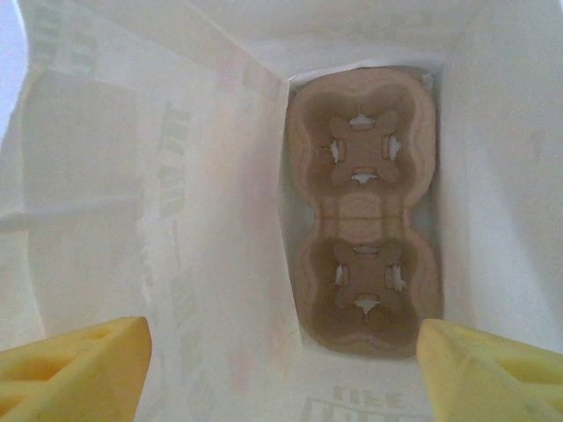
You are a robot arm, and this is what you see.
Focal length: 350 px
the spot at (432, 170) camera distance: 9 inches
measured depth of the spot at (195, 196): 6 inches
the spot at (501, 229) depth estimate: 5 inches
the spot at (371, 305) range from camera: 12 inches
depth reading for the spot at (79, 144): 4 inches
